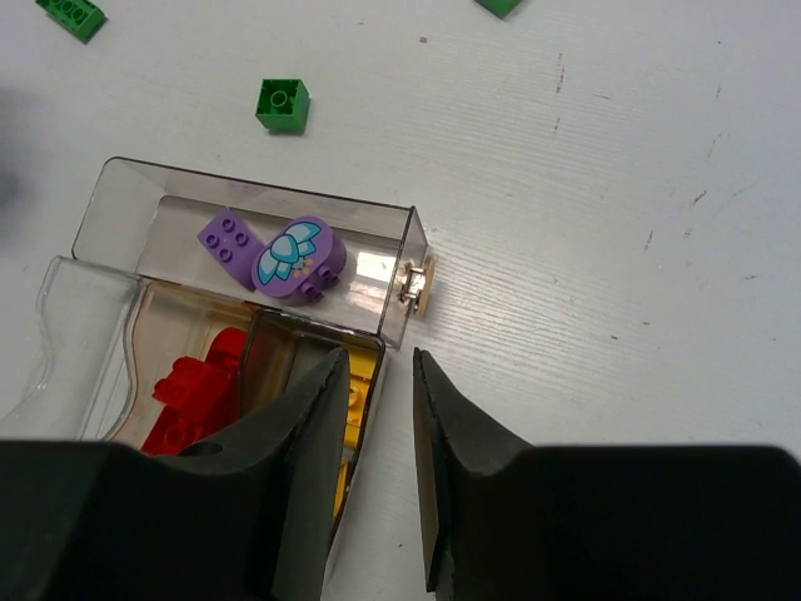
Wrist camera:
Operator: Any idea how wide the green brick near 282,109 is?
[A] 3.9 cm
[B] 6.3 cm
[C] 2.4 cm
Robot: [A]
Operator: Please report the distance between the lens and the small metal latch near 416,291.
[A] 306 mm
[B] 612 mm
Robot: [A]
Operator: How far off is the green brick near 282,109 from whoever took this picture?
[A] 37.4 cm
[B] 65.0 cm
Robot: [A]
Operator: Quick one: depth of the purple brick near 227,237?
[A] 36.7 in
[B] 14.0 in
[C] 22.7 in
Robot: [B]
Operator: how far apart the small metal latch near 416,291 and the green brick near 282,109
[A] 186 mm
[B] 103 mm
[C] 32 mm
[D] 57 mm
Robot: [A]
